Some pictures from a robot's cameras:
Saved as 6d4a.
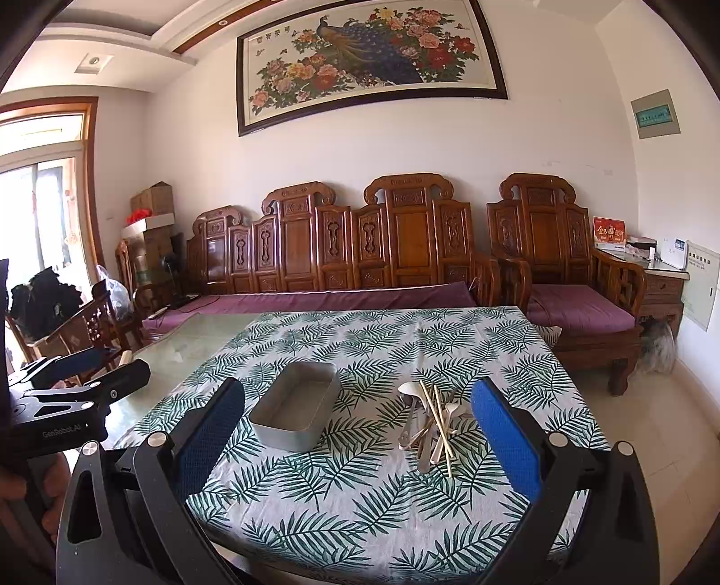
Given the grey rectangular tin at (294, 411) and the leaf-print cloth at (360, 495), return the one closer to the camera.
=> The leaf-print cloth.
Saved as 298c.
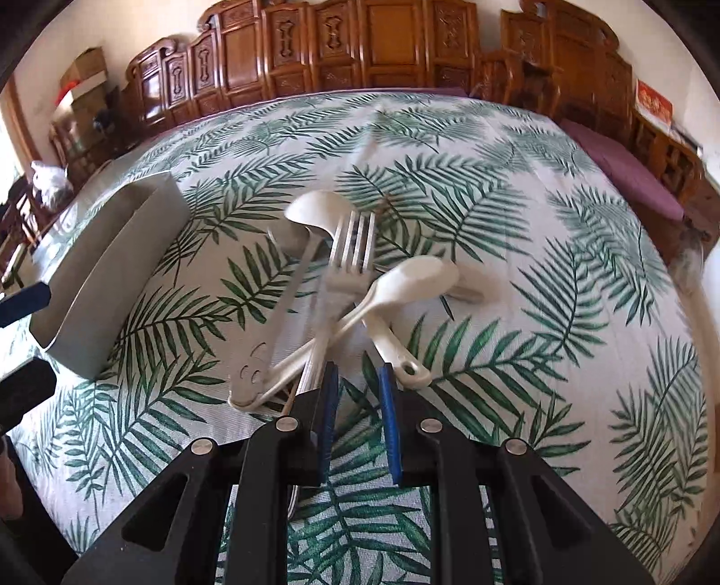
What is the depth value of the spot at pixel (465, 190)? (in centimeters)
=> 22.4 cm.
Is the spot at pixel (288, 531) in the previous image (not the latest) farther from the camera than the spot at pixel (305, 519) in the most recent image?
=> Yes.
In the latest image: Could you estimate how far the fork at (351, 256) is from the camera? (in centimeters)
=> 16.8 cm.
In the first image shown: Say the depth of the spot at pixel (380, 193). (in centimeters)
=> 157.7 cm.
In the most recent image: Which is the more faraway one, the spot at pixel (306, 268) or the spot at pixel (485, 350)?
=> The spot at pixel (306, 268).
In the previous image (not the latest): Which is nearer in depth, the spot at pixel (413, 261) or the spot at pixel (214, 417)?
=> The spot at pixel (214, 417).
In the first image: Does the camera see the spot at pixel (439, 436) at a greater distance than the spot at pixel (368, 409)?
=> No.
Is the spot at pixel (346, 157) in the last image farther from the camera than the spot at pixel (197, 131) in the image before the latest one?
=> No.
